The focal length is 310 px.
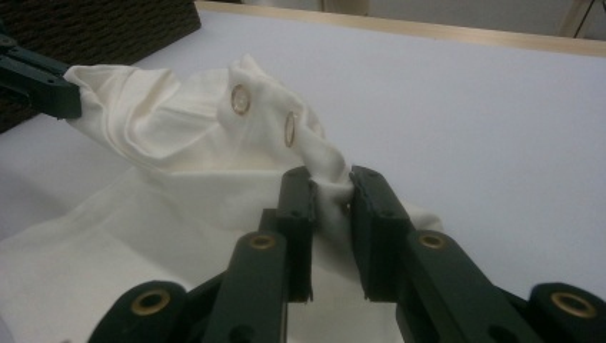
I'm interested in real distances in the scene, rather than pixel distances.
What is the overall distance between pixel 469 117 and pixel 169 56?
0.413 m

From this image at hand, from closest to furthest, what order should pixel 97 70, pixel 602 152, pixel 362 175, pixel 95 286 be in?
pixel 362 175 < pixel 97 70 < pixel 95 286 < pixel 602 152

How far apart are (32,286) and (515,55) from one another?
490 mm

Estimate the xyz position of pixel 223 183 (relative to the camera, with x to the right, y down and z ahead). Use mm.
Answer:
(-35, 5, 137)

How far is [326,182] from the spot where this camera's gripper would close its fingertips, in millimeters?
9

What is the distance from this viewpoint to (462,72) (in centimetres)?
33.5

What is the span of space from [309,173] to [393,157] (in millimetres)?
164

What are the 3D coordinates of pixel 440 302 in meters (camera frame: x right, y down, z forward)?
(0.024, 0.023, 0.055)

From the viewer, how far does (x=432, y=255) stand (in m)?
0.066

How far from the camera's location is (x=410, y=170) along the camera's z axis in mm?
243

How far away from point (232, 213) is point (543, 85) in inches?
12.94

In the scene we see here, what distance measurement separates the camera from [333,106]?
0.317 metres

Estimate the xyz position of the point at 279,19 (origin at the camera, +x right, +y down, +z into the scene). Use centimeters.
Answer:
(-3.8, -25.2, 51.3)

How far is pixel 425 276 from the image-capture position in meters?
0.061

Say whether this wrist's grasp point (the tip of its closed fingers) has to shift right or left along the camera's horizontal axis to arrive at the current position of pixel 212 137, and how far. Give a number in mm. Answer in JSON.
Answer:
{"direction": "left", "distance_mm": 53}

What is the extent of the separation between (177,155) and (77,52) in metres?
0.362

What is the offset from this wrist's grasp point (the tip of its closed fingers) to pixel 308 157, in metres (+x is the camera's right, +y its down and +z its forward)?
(-0.007, -0.011, -0.002)

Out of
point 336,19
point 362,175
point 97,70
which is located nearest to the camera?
point 362,175

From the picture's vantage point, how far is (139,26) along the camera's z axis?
44.7 cm

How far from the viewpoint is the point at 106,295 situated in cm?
19.8

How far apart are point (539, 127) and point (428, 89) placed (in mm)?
104

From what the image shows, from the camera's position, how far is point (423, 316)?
65 mm

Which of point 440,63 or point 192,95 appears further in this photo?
point 440,63

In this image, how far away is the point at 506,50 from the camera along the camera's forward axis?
35.5cm

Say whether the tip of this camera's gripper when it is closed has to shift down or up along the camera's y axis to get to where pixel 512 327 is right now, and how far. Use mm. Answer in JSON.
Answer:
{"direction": "down", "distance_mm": 18}

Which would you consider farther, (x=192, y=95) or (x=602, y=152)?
(x=602, y=152)

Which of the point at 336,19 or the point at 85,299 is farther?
the point at 336,19
